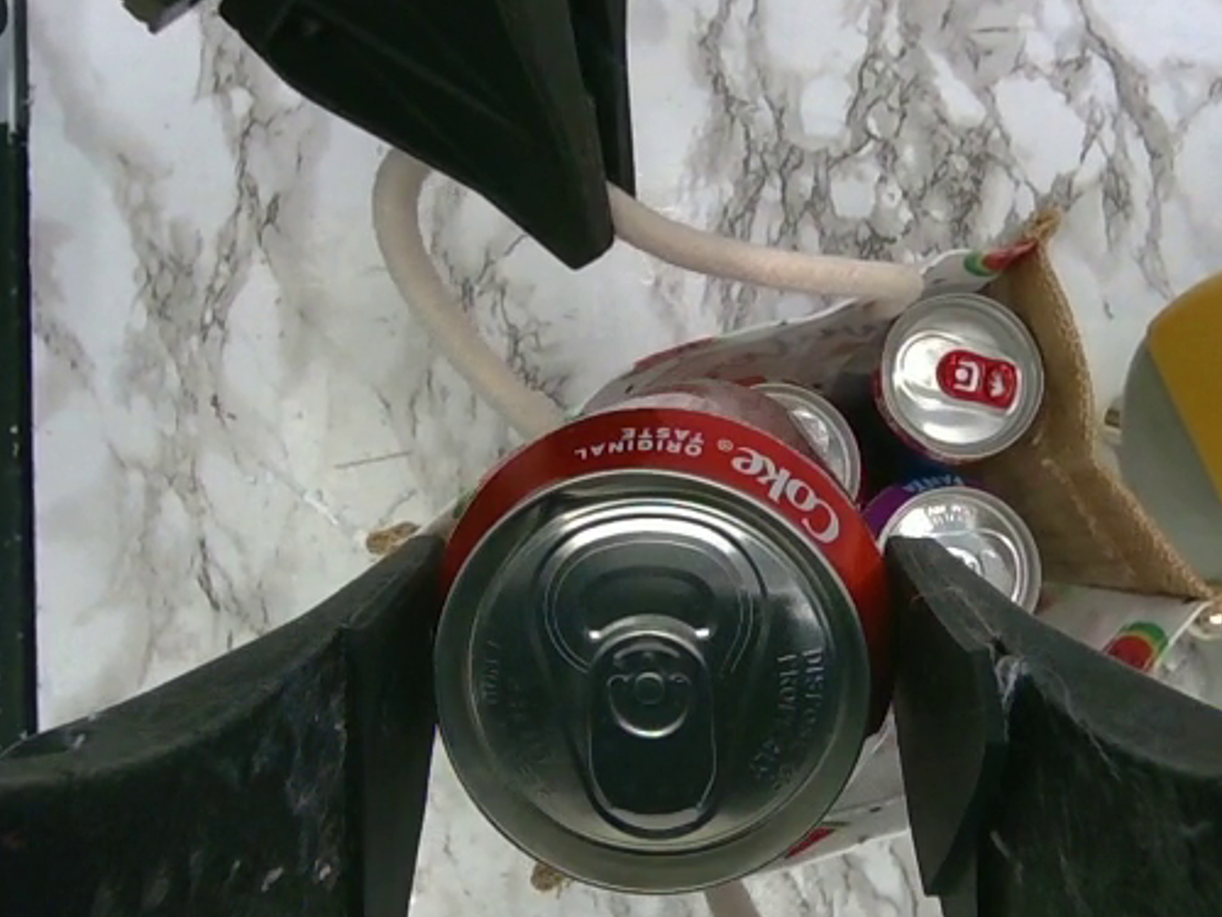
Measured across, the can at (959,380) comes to 51 millimetres.
